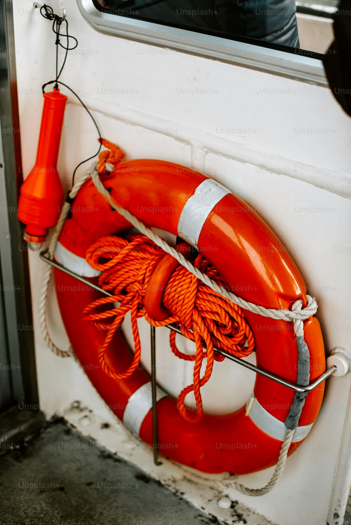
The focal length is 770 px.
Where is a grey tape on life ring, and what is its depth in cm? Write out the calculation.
Position in the image: (299, 381)
Opposite edges: (293, 429), (304, 337)
Size in pixels = √((304 − 293)² + (429 − 337)²) = 93 px
True size ≈ 18.8 cm
Distance = focal length × true size / size in pixels = 770 × 18.8 / 93 = 155.7 cm
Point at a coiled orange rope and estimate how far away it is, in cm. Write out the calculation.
Position in the image: (176, 298)
Opposite edges: (89, 249), (244, 356)
Size in pixels = √((244 − 89)² + (356 − 249)²) = 188 px
True size ≈ 41.4 cm
Distance = focal length × true size / size in pixels = 770 × 41.4 / 188 = 169.6 cm
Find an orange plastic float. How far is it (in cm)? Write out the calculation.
Position in the image: (244, 277)
Opposite edges: (124, 162), (263, 468)
Size in pixels = √((263 − 124)² + (468 − 162)²) = 336 px
True size ≈ 73.4 cm
Distance = focal length × true size / size in pixels = 770 × 73.4 / 336 = 168.2 cm
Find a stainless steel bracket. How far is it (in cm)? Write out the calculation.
Position in the image: (218, 350)
Opposite edges: (40, 256), (313, 388)
Size in pixels = √((313 − 40)² + (388 − 256)²) = 303 px
True size ≈ 63.3 cm
Distance = focal length × true size / size in pixels = 770 × 63.3 / 303 = 160.9 cm
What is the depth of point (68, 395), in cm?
220.3
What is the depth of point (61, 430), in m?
2.177
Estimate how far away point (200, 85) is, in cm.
163.6
